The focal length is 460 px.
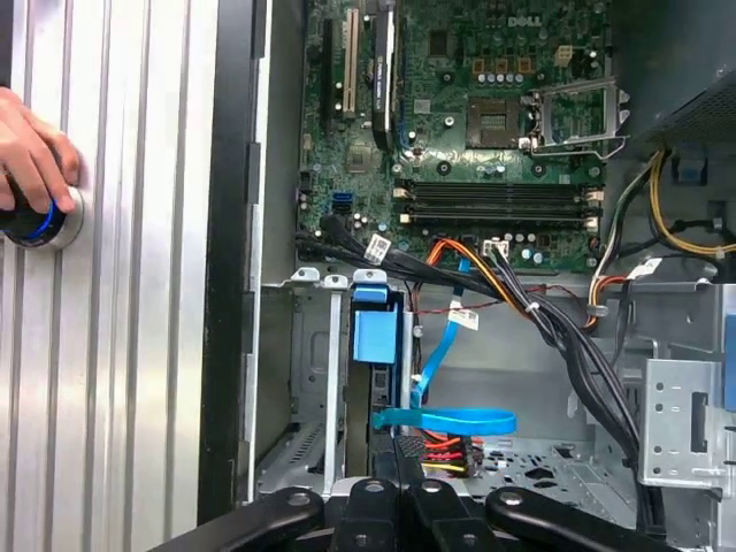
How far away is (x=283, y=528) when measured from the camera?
0.098 meters

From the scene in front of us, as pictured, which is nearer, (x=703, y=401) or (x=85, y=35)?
(x=703, y=401)

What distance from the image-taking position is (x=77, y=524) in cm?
42.2

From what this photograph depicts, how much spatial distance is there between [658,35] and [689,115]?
0.063m

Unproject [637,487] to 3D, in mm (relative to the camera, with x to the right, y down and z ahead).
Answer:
(142, 107, 234)

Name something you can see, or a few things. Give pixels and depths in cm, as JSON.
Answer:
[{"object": "blue-ringed button", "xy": [40, 224], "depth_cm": 40.0}]

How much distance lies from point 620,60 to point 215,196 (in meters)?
0.324

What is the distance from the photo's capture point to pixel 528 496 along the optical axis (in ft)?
0.356

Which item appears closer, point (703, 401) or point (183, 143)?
point (703, 401)

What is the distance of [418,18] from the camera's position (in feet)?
1.237

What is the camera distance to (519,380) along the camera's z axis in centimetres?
38.2

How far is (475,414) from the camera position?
233 millimetres

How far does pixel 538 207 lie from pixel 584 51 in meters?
0.131

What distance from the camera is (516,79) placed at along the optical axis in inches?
14.22

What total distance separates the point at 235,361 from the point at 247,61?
0.494 ft

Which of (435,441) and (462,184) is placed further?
(462,184)

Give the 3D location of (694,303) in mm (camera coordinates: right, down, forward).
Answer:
(172, 11, 237)

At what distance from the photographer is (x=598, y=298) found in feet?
1.109
